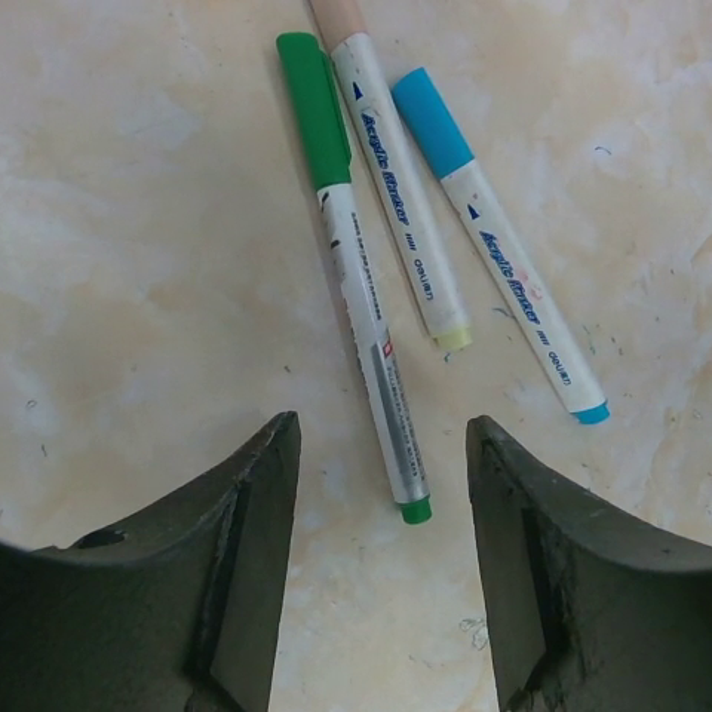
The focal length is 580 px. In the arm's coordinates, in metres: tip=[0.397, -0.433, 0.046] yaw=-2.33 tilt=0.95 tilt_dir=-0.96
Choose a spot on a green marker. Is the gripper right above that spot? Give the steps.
Green marker: at (367, 328)
Going straight down, the gripper lands at: (364, 425)
Offset right in the image ≈ -0.002 m
Offset up in the image ≈ 0.028 m
Image right, in the arm's axes = (cos(yaw), sin(yaw)) = (cos(-2.33), sin(-2.33)) = (-0.688, -0.725)
Image up, in the arm's axes = (-sin(yaw), cos(yaw)) = (0.725, -0.688)
Move = offset right × image right + offset up × image up = -0.002 × (-0.688, -0.725) + 0.028 × (0.725, -0.688) = (0.022, -0.018) m
New position = tip + move = (0.397, -0.433) + (0.022, -0.018) = (0.419, -0.451) m
Distance to move = √(0.022² + (-0.018)²) = 0.028 m
Lined up (within 0.02 m)? 0.028 ≥ 0.02, so no
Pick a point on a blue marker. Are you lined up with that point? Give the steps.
Blue marker: at (522, 284)
Going straight down, the gripper lands at: (364, 425)
Offset right in the image ≈ 0.047 m
Offset up in the image ≈ 0.043 m
Image right, in the arm's axes = (cos(yaw), sin(yaw)) = (cos(-2.33), sin(-2.33)) = (-0.688, -0.725)
Image up, in the arm's axes = (-sin(yaw), cos(yaw)) = (0.725, -0.688)
Move = offset right × image right + offset up × image up = 0.047 × (-0.688, -0.725) + 0.043 × (0.725, -0.688) = (-0.001, -0.064) m
New position = tip + move = (0.397, -0.433) + (-0.001, -0.064) = (0.396, -0.497) m
Distance to move = √((-0.001)² + (-0.064)²) = 0.064 m
Lined up (within 0.02 m)? 0.064 ≥ 0.02, so no
